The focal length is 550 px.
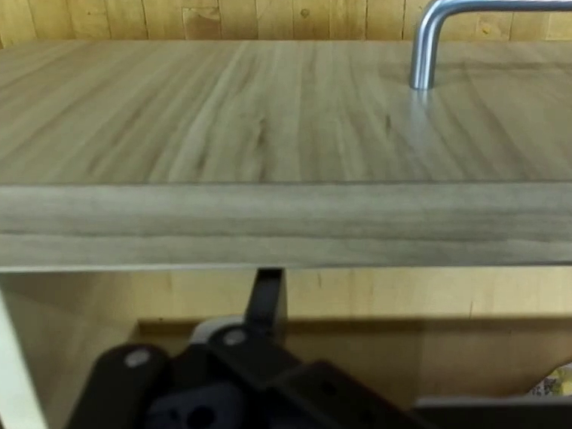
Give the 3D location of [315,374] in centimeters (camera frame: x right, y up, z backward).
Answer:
(0.5, -2.8, -9.6)

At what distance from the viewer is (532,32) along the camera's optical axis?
864 millimetres

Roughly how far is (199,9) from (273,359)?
0.874 meters

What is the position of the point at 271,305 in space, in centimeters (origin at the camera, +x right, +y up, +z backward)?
(-0.3, -2.2, -13.0)

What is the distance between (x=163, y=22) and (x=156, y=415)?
2.936ft

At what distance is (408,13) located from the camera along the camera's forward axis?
88.1 cm

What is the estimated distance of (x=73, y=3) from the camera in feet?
2.952

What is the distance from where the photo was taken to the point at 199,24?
906 millimetres

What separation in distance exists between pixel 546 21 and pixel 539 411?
0.913 meters

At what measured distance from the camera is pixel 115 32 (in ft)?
3.010

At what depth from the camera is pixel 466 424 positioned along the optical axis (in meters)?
0.090

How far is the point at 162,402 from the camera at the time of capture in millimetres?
102

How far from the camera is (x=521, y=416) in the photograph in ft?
0.299

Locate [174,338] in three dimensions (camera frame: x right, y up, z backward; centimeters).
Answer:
(-5.4, -6.1, -27.3)

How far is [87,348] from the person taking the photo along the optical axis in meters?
0.221
